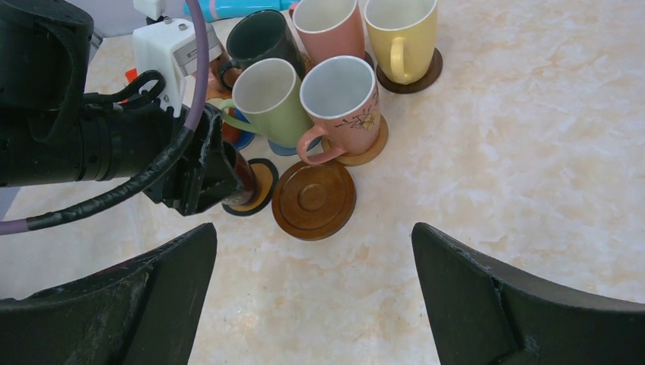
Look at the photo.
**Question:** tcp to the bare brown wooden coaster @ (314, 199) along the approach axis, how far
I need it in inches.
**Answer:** Still 6.8 inches.

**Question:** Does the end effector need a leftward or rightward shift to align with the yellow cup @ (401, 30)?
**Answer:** For the yellow cup @ (401, 30), it's right.

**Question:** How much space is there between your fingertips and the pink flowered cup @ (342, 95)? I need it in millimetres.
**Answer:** Distance is 279 millimetres.

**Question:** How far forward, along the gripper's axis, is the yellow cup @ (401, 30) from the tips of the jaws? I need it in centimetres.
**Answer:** 27.1 centimetres.

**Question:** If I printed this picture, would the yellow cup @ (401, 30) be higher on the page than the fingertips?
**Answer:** Yes.

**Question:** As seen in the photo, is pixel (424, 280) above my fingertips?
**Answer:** No.

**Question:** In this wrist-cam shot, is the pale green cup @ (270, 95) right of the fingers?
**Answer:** No

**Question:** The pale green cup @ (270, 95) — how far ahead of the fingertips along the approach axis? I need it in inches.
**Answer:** Around 11.0 inches forward.

